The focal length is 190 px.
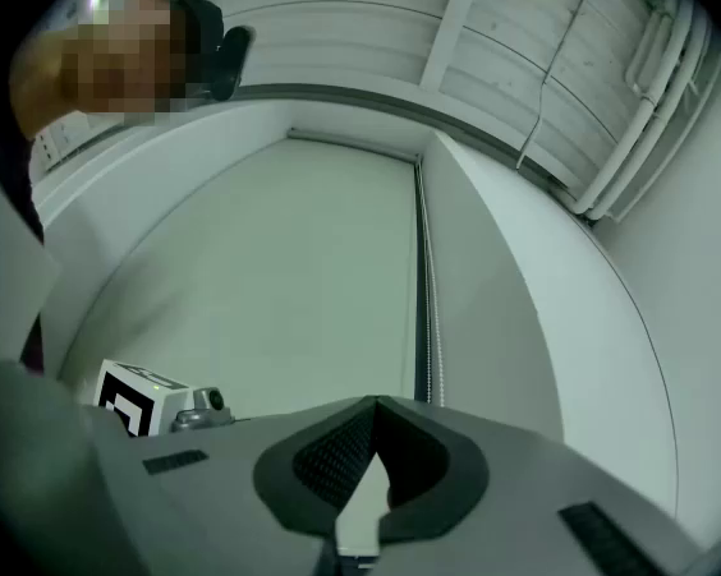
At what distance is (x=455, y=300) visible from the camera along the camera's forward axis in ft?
1.007

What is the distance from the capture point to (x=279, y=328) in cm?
31.9

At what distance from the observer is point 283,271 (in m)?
0.391

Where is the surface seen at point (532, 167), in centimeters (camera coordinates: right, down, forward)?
(116.1, -85.1, 92.2)

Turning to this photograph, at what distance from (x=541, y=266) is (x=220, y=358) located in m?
0.497

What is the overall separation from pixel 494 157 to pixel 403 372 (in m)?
1.442

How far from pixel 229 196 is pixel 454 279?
67.6cm

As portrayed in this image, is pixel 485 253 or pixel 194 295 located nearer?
pixel 485 253

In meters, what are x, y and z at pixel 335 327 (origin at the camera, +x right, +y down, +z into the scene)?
(-0.045, 0.070, 0.338)

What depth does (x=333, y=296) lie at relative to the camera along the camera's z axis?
375mm

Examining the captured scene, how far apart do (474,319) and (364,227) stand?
380mm

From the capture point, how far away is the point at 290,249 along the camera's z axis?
1.409 feet

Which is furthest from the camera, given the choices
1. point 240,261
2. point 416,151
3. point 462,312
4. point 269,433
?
point 416,151

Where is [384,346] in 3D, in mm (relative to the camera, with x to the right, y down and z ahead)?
(42, 105, 333)

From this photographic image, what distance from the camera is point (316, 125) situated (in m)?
0.886

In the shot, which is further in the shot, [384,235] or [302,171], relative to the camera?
[302,171]

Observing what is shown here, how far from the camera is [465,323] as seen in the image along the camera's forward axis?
0.261 m

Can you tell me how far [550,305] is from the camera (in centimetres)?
15.1

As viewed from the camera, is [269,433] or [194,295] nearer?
[269,433]

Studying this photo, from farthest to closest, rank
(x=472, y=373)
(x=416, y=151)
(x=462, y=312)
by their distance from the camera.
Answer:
1. (x=416, y=151)
2. (x=462, y=312)
3. (x=472, y=373)

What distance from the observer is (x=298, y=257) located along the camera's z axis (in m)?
0.419

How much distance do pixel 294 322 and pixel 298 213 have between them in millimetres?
327

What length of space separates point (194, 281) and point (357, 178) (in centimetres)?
64.2
